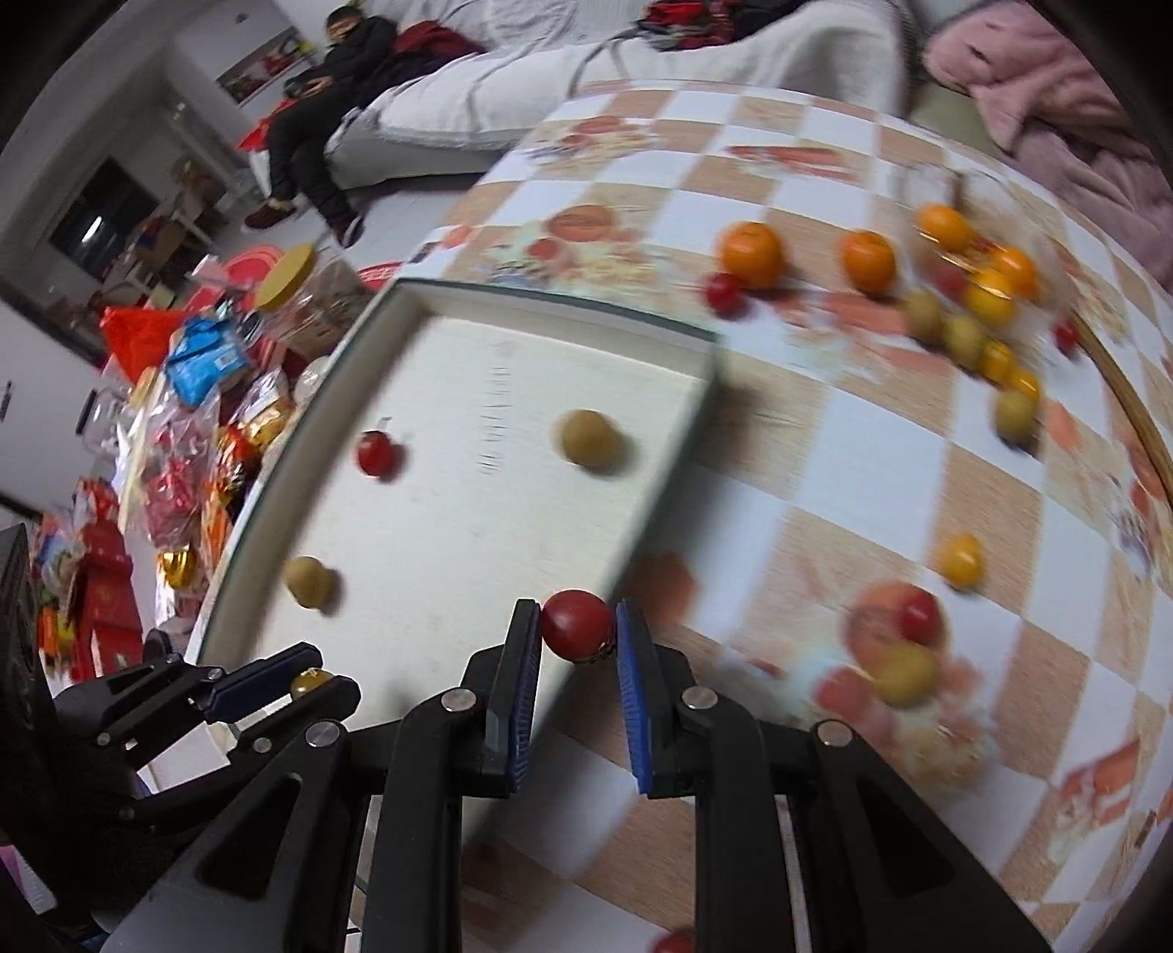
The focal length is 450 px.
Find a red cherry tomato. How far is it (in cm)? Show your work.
Location: (576, 623)
Endpoints: (576, 590), (576, 662)
Size in pixels = 662 − 590 = 72 px
True size ≈ 2.0 cm
Depth = focal length × true size / size in pixels = 450 × 2.0 / 72 = 12.5 cm
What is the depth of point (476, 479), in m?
0.215
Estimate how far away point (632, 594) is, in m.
0.180
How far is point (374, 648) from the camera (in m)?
0.202
